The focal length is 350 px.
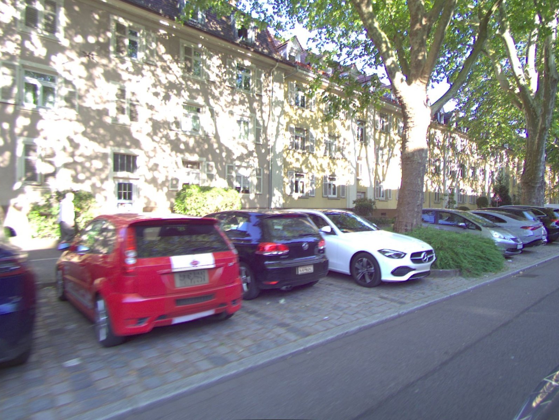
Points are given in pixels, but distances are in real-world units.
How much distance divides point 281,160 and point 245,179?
291 centimetres

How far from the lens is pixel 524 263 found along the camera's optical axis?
9700 mm

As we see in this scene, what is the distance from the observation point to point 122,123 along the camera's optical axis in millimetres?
15815

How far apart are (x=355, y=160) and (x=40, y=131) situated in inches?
818

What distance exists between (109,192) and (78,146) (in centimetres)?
226

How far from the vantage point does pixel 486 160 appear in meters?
46.3

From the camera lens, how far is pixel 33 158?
44.3ft

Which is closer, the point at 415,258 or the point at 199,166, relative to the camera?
the point at 415,258

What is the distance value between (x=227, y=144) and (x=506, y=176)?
130ft

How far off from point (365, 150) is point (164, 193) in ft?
57.6

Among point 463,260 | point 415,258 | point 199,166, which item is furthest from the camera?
point 199,166

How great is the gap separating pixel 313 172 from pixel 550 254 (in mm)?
14980

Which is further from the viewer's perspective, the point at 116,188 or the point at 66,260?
the point at 116,188

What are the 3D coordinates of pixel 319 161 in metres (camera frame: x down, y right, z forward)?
(-3.37, 2.88, 24.97)

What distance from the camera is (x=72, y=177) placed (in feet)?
47.6

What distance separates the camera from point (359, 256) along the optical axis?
6.89 metres

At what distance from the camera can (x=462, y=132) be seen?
135ft

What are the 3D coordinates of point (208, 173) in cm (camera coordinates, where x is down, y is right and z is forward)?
(-190, -386, 1872)

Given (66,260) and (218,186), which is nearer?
(66,260)

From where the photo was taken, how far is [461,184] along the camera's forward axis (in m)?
41.2

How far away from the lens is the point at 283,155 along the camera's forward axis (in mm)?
22385

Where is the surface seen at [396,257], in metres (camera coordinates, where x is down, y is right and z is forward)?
(0.84, 2.17, 6.46)

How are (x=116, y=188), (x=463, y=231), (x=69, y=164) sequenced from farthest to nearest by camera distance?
(x=116, y=188)
(x=69, y=164)
(x=463, y=231)
